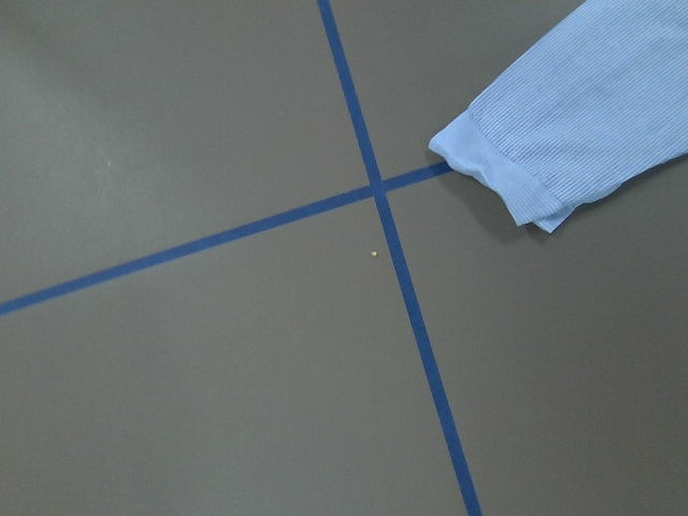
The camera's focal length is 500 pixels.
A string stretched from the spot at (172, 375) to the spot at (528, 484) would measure 0.28 m.
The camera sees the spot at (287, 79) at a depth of 0.43 m.
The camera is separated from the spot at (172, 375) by 0.41 m.
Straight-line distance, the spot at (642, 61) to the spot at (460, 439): 0.32 m.
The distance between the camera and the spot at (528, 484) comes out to 0.36 m.
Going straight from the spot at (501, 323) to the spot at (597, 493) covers 0.13 m.
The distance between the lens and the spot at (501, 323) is 0.38 m.
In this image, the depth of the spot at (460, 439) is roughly 0.37 m.
